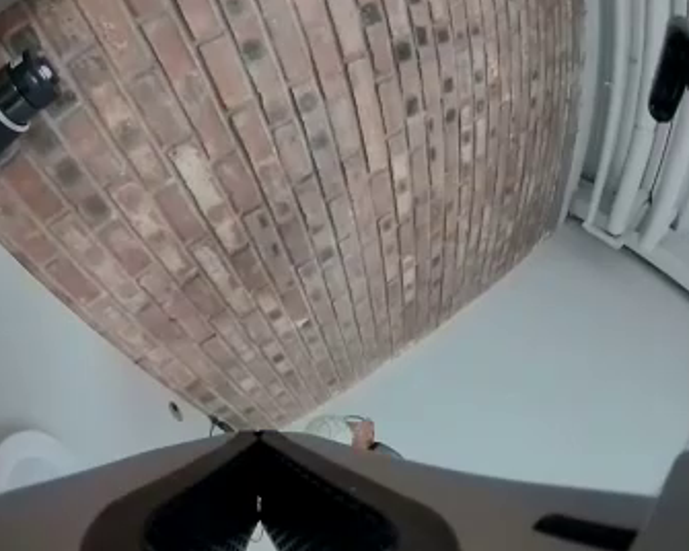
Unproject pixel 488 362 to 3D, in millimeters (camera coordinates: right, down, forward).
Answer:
(591, 343, 1246)

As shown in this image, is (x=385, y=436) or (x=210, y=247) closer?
(x=210, y=247)

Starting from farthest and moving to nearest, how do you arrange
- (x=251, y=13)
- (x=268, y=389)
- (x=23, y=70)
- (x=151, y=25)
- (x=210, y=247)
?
(x=268, y=389)
(x=210, y=247)
(x=251, y=13)
(x=151, y=25)
(x=23, y=70)

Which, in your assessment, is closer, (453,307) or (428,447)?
(428,447)

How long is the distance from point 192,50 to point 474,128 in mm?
707

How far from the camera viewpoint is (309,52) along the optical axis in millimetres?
458

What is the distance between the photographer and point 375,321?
1026 mm

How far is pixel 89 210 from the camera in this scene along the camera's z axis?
37.7 cm

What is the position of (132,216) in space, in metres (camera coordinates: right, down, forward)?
(-0.342, -0.102, 0.427)

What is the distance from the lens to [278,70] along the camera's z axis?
0.447m

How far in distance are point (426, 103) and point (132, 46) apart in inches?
23.11

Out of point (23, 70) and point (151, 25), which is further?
point (151, 25)

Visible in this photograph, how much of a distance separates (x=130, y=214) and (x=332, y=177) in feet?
1.283

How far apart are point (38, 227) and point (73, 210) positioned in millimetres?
67

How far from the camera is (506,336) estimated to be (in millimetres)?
1304

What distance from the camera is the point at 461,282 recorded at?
1228mm

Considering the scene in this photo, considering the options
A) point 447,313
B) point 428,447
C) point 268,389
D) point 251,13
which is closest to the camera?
point 251,13

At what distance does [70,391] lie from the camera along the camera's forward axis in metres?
0.335

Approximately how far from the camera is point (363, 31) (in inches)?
19.26

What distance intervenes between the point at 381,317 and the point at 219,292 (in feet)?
1.890

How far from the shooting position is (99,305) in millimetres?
463

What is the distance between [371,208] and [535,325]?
1.036 metres

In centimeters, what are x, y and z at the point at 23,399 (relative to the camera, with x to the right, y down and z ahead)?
(-38.7, 16.1, 23.7)
